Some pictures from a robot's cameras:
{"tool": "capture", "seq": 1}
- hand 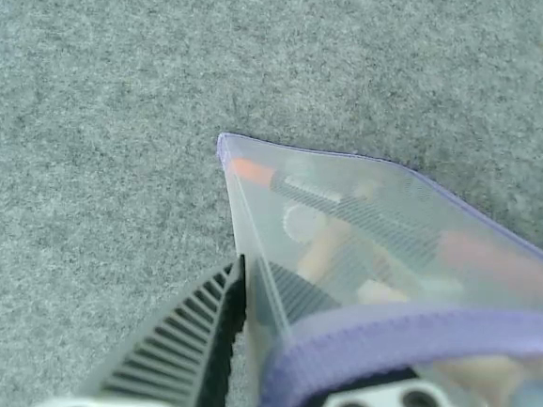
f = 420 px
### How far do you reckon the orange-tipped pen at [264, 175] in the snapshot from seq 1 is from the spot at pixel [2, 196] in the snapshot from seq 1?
15.8 cm

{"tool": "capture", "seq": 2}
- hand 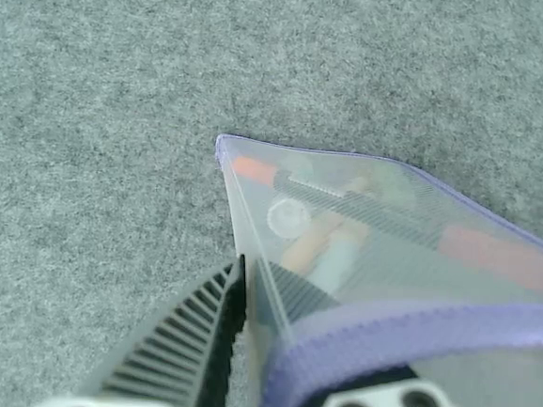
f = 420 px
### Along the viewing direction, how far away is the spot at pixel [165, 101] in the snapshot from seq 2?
27.6 cm

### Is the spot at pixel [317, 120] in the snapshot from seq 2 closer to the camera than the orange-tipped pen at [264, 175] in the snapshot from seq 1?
no

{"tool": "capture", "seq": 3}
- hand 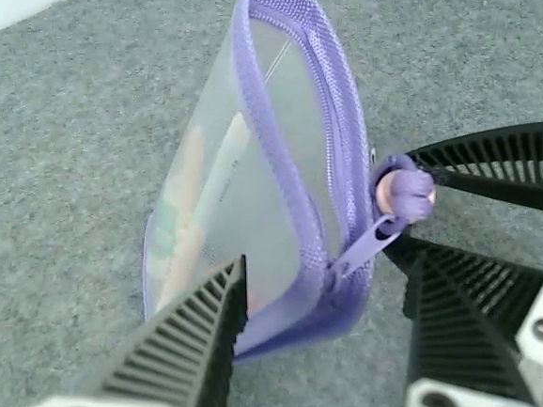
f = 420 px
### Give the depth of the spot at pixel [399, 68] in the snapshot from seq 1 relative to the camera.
29.6 cm

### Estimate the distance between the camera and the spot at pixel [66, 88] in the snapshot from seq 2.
27.1 cm

